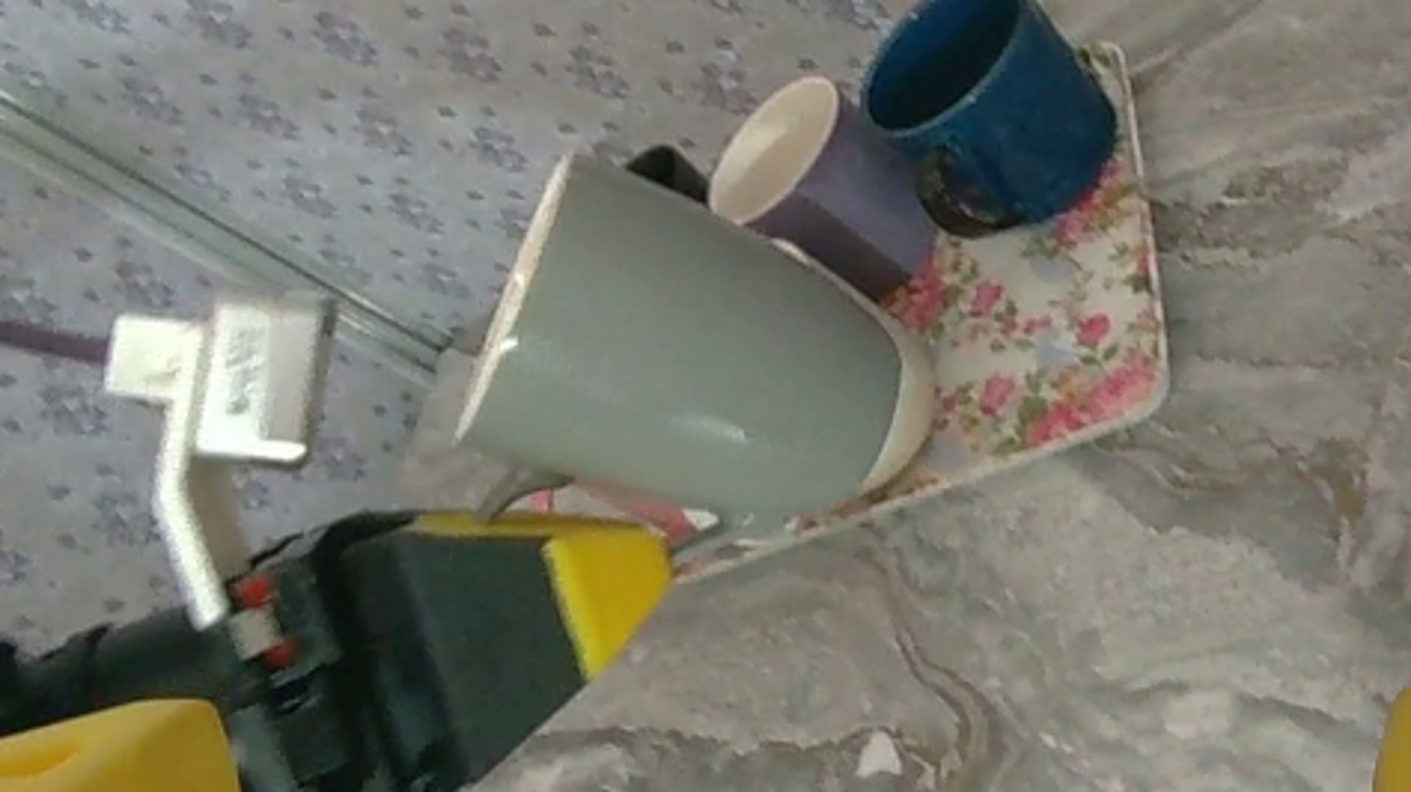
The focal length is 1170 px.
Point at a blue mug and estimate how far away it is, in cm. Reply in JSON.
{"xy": [1001, 117], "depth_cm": 47.9}
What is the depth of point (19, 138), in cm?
85.1
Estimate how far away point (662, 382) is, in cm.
27.4
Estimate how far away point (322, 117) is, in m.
0.846
